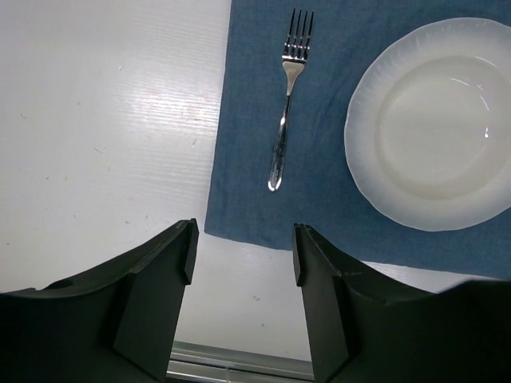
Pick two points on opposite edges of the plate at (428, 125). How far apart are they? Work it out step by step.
True size ≈ 20.5 cm
Edges: (427, 25), (427, 230)
Size in the image = 230 - 25 = 205 px
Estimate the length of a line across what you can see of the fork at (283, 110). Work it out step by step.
True size ≈ 18.2 cm
Edges: (268, 187), (302, 21)
Size in the image = √((302 - 268)² + (187 - 21)²) = 169 px
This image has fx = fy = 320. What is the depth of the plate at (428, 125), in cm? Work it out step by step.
Distance from the camera = focal length × true size / size in the image = 320 × 20.5 / 205 = 32.0 cm
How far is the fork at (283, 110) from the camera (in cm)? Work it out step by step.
Distance from the camera = focal length × true size / size in the image = 320 × 18.2 / 169 = 34.5 cm
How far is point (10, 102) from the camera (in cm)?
36.1
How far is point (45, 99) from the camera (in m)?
0.359
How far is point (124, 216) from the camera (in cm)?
38.8
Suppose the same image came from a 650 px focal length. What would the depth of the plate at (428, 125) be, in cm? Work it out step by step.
Distance from the camera = focal length × true size / size in the image = 650 × 20.5 / 205 = 65.0 cm
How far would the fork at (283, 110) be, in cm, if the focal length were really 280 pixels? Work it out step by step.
Distance from the camera = focal length × true size / size in the image = 280 × 18.2 / 169 = 30.2 cm
